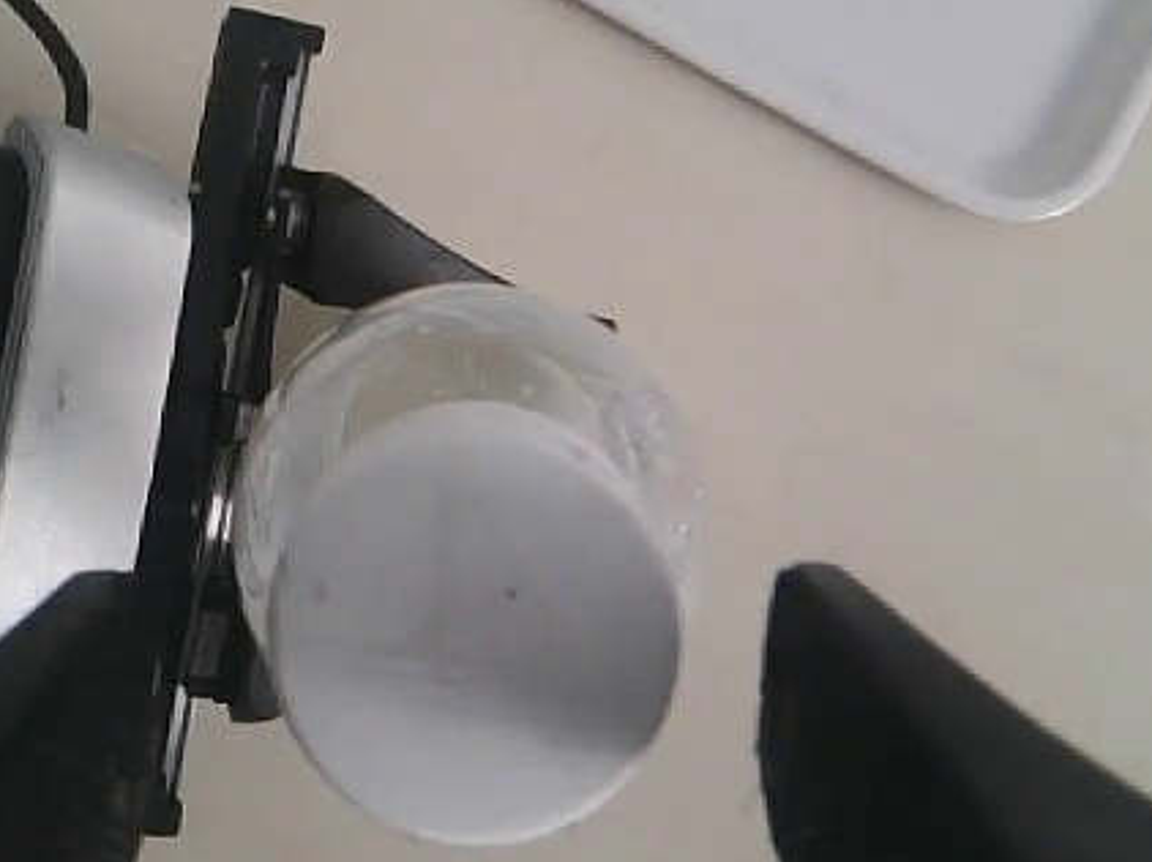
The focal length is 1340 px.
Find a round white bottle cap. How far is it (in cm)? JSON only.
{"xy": [479, 606], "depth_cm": 12.5}
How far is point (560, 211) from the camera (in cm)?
36.6
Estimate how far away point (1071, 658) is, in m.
0.35
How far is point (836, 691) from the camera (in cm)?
10.0
